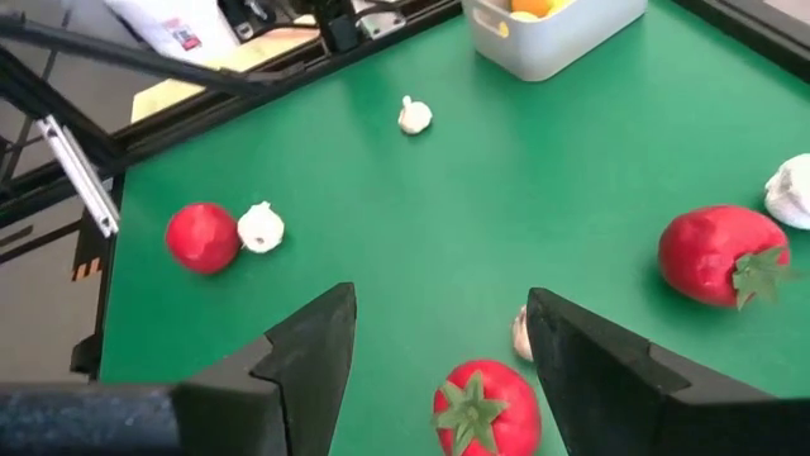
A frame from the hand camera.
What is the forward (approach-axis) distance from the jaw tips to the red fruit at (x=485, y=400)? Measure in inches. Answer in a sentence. The approach-axis offset between the TCP and the red fruit at (x=485, y=400) is 3.7 inches.
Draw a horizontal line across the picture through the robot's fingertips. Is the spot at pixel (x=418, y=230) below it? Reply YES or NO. NO.
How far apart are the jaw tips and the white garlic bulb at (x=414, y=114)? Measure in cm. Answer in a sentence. Measured at the fingertips, my distance to the white garlic bulb at (x=414, y=114) is 36.3 centimeters.
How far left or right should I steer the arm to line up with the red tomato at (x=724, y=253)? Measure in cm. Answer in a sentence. The left-right offset of the red tomato at (x=724, y=253) with respect to the end effector is 18.6 centimeters to the right.
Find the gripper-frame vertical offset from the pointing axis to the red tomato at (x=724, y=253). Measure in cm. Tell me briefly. It's 4.6 centimeters down in the gripper's frame.
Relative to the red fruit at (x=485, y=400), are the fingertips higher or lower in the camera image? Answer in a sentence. The fingertips are higher in the camera image.
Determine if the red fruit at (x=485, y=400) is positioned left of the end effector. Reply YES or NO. NO.
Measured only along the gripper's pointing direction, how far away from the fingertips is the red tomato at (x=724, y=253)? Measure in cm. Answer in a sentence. The fingertips would draw level with the red tomato at (x=724, y=253) after a forward move of 13.4 centimeters.
